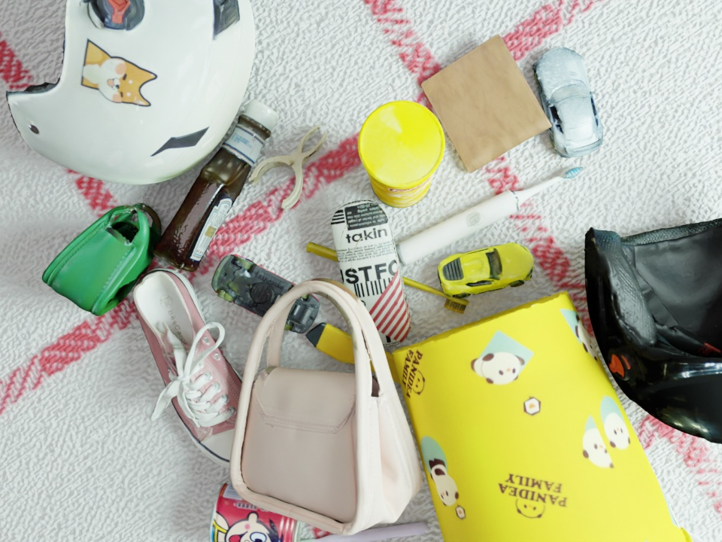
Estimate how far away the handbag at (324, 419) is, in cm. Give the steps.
Endpoints: (324, 280), (324, 530)
True size ≈ 24.7 cm
Apparent size = 530 - 280 = 250 px
Focal length ≈ 690 px
Distance from the camera = focal length × true size / apparent size = 690 × 24.7 / 250 = 68.2 cm
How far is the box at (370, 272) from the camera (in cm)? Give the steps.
Endpoints: (355, 201), (388, 344)
True size ≈ 15.7 cm
Apparent size = √((388 - 355)² + (344 - 201)²) = 147 px
Distance from the camera = focal length × true size / apparent size = 690 × 15.7 / 147 = 73.7 cm
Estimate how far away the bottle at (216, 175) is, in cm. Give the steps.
Endpoints: (264, 104), (170, 268)
True size ≈ 20.2 cm
Apparent size = √((264 - 170)² + (268 - 104)²) = 189 px
Distance from the camera = focal length × true size / apparent size = 690 × 20.2 / 189 = 73.7 cm
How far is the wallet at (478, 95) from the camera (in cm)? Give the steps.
Endpoints: (458, 59), (510, 149)
True size ≈ 11.3 cm
Apparent size = √((510 - 458)² + (149 - 59)²) = 104 px
Distance from the camera = focal length × true size / apparent size = 690 × 11.3 / 104 = 75.0 cm
